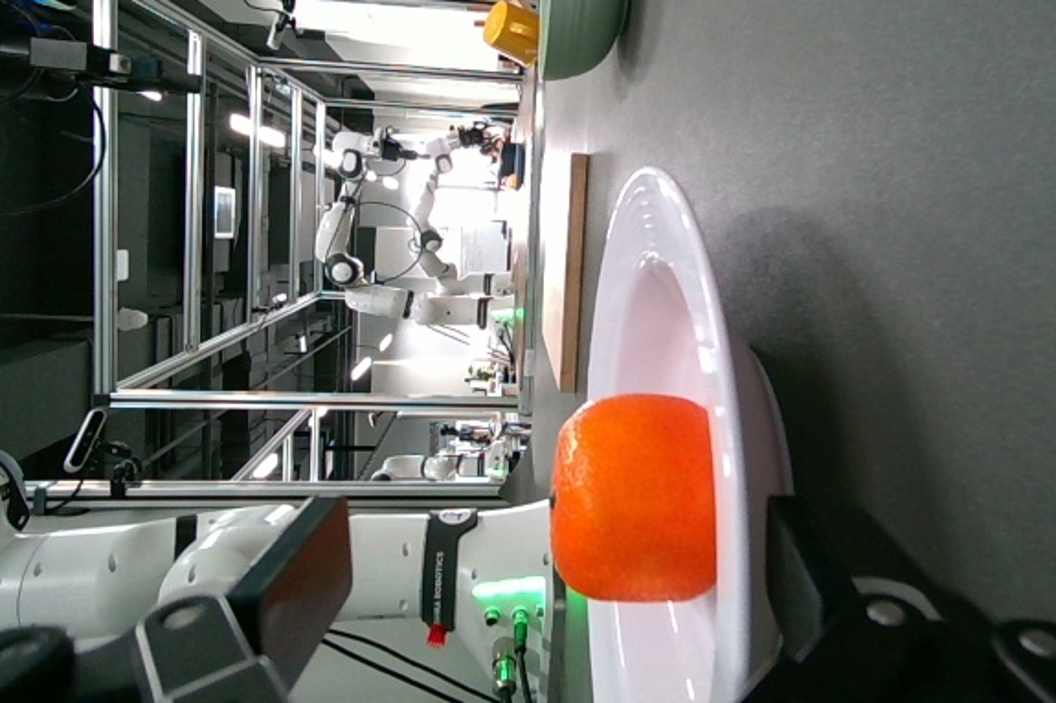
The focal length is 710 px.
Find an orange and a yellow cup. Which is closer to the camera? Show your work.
Orange: pixel (634, 472), depth: about 20.1 cm
Yellow cup: pixel (511, 24), depth: about 94.4 cm
Depths: 20.1 < 94.4
Closer: orange
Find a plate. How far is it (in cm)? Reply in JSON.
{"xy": [663, 340], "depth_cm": 28.1}
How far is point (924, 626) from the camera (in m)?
0.100
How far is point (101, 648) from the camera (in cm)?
10.6
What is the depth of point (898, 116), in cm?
15.1
